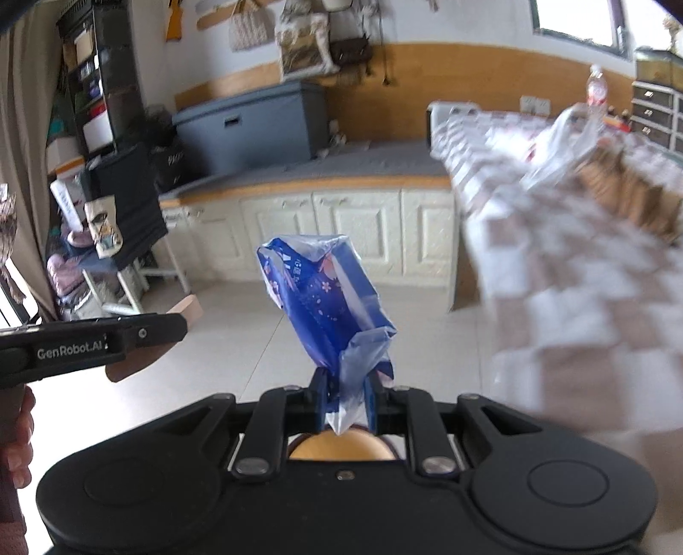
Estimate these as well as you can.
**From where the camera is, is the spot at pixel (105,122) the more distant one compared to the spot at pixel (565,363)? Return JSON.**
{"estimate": true}

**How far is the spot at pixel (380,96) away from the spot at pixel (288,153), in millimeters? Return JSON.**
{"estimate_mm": 568}

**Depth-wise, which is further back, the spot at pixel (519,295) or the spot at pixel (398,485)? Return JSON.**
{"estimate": "spot at pixel (519,295)"}

